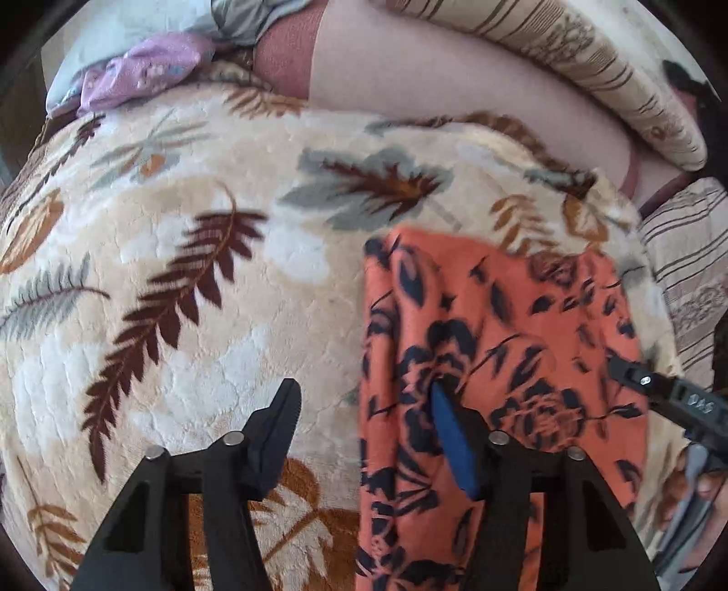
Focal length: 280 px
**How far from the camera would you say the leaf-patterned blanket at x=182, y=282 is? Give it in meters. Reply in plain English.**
Depth: 0.155 meters.

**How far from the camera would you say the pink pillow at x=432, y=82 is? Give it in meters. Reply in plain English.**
Depth: 0.275 meters.

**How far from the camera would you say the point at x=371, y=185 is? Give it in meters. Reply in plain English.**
Depth: 0.227 meters.

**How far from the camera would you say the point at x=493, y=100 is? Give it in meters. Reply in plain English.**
Depth: 0.280 meters.

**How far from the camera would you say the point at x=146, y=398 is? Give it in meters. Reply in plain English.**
Depth: 0.121 meters.

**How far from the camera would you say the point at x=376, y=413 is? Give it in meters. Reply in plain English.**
Depth: 0.126 meters.

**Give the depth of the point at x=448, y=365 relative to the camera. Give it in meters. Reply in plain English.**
0.121 meters from the camera.

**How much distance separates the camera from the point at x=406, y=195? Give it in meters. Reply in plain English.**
That's 0.230 meters.

